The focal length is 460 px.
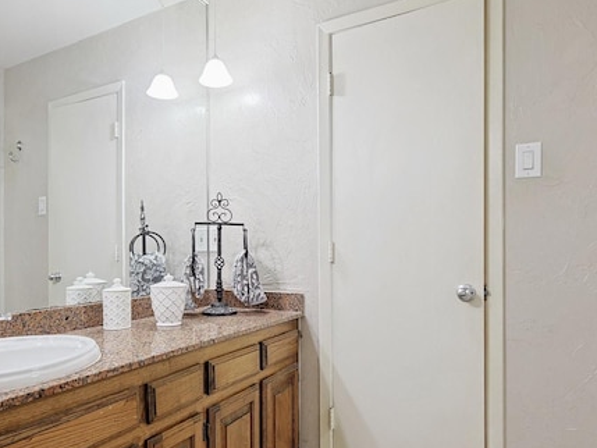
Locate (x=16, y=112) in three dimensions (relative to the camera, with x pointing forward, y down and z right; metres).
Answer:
(1.53, -0.39, -0.98)

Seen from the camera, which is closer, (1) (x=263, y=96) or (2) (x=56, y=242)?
(2) (x=56, y=242)

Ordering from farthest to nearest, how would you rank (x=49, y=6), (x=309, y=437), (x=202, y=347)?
1. (x=309, y=437)
2. (x=49, y=6)
3. (x=202, y=347)

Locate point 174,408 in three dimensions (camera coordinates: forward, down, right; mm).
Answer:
(1313, 553, -372)

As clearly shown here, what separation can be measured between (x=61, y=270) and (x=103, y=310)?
23 centimetres

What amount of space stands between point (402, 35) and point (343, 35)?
0.89ft

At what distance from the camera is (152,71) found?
7.09 feet

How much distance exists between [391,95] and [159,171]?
3.69ft

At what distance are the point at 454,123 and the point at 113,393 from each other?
1519 millimetres

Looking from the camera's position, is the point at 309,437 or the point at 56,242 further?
the point at 309,437

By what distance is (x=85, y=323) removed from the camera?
5.43ft

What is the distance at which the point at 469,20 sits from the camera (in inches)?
71.4

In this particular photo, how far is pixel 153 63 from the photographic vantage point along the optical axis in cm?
217

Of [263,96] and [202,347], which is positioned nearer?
[202,347]

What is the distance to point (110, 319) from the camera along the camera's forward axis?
1635mm

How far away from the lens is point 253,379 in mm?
1726

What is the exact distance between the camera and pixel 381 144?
1.96 meters

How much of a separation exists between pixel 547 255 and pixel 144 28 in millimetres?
1932

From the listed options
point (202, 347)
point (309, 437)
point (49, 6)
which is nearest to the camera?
point (202, 347)

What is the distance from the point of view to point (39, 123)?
1622 millimetres

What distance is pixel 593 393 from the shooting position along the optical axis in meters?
1.58

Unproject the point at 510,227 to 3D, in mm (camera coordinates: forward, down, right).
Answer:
(1725, 16, 764)

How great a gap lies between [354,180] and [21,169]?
1.30 m
